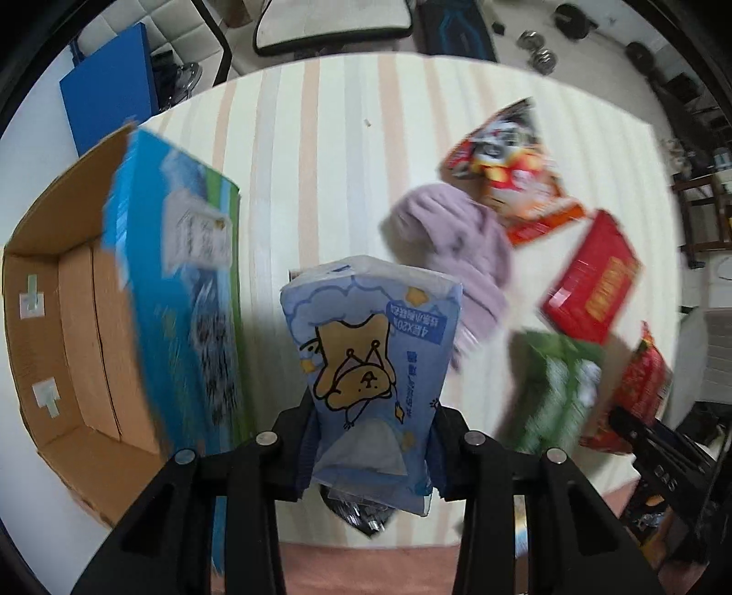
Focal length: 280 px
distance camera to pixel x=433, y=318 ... 8.0 centimetres
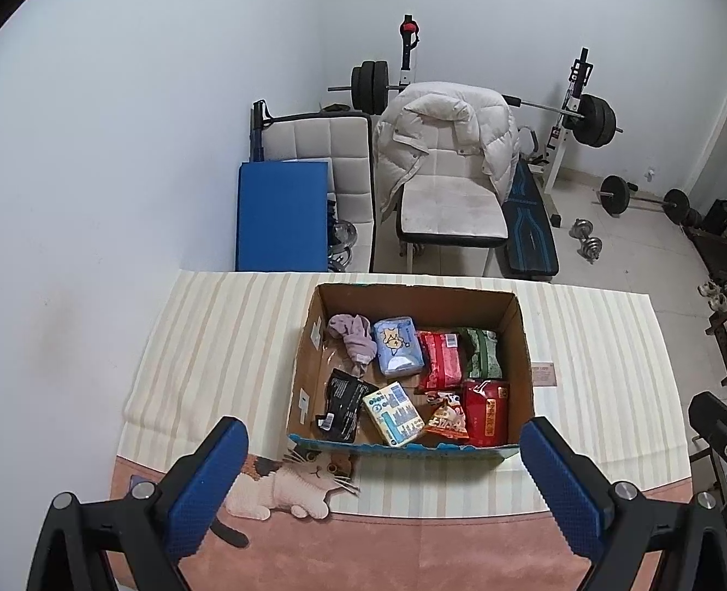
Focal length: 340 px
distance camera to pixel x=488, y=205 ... 127.6 centimetres
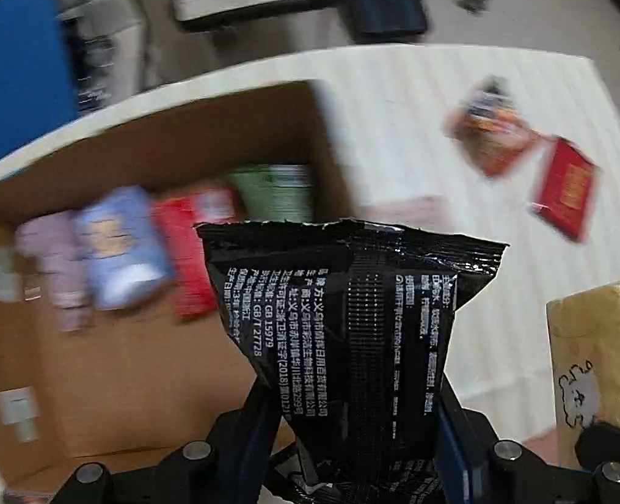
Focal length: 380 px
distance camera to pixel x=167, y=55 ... 113.0 centimetres
